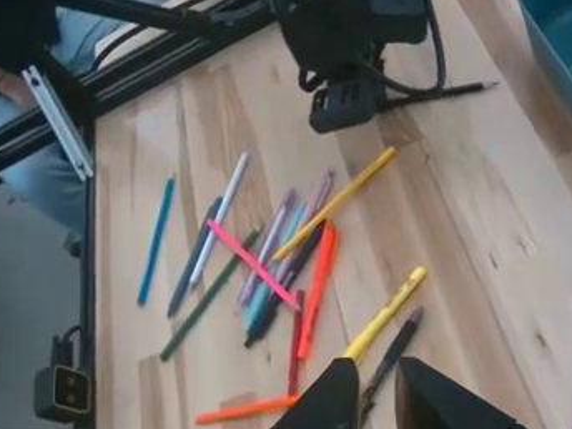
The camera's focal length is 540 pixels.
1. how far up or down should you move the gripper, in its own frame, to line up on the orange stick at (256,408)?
Down 20.9 cm.
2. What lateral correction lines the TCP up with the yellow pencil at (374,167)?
Right 4.0 cm.
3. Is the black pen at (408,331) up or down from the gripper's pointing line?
Down.
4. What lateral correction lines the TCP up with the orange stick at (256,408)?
Left 6.8 cm.
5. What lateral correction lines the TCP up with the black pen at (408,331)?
Right 5.9 cm.
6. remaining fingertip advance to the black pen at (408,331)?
30.8 cm.
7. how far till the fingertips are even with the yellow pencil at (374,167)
44.5 cm.
